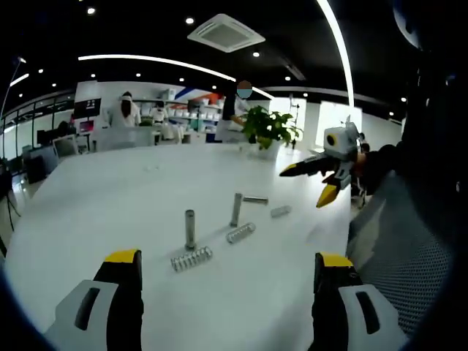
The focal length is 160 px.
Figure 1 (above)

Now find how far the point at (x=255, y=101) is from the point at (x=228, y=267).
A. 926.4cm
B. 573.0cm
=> B.
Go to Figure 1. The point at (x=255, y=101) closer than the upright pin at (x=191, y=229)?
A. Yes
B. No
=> B.
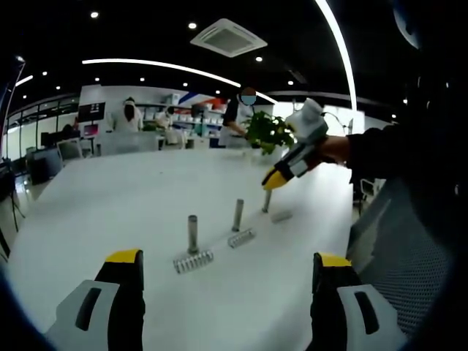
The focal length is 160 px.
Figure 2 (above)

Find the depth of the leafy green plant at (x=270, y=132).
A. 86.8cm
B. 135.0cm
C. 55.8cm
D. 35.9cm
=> A.
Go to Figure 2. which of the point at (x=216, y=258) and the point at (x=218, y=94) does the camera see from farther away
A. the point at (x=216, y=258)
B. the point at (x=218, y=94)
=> B.
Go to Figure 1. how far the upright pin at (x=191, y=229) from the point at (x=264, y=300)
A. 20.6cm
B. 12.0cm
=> B.
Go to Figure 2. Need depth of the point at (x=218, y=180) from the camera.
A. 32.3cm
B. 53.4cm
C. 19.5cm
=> B.
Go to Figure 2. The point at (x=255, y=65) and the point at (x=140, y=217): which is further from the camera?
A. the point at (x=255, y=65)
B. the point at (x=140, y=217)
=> A.
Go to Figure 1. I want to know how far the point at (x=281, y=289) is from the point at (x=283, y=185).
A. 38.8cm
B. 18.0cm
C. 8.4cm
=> A.
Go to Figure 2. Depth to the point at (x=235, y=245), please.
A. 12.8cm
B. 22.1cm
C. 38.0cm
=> B.
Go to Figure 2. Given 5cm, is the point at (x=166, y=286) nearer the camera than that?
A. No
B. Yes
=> A.
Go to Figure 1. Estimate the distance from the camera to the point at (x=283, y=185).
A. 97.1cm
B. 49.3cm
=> B.
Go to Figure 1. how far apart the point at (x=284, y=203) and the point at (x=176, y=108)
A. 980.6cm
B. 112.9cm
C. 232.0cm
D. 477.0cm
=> D.
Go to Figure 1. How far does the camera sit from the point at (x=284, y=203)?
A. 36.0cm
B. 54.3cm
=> A.
